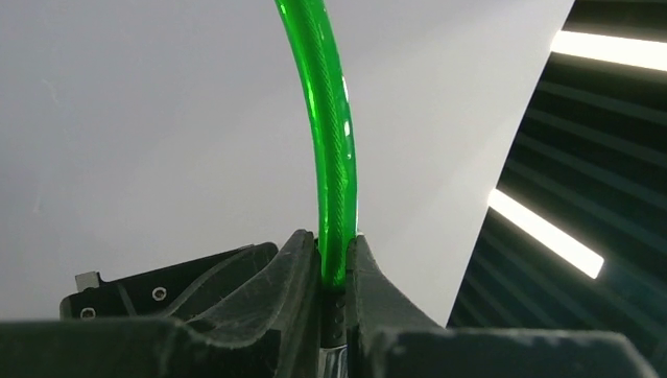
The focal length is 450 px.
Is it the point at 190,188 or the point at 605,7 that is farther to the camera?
the point at 605,7

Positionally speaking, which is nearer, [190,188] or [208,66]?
[208,66]

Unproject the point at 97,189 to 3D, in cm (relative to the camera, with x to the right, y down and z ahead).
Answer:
(-32.4, 0.1, 62.9)

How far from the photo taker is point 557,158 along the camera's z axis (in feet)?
6.089

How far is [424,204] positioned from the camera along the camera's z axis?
0.856 meters

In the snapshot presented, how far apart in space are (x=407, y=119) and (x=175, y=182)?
1.265 ft

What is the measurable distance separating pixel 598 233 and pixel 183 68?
1686 millimetres

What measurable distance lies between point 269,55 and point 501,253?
1810 millimetres

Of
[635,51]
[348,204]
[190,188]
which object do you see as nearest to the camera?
[348,204]

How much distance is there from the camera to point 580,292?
1778mm

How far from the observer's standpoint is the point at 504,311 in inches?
82.09

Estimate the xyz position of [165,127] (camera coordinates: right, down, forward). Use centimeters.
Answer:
(-22.9, -8.4, 62.4)

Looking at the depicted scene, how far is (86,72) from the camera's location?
571 millimetres

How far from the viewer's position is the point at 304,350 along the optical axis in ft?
0.276

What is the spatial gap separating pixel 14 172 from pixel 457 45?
2.210ft

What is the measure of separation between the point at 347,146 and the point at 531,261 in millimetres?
2089

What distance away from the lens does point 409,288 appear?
93.3cm

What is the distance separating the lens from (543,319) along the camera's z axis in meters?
1.896

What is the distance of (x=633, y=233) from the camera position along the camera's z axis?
5.237 feet

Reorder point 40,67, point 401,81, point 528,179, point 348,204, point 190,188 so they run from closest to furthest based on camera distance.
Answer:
point 348,204 → point 40,67 → point 190,188 → point 401,81 → point 528,179

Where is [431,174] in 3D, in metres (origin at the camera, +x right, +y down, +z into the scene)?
(0.182, -0.026, 0.833)

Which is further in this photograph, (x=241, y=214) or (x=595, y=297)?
(x=595, y=297)

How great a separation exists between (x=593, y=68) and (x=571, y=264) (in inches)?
31.25
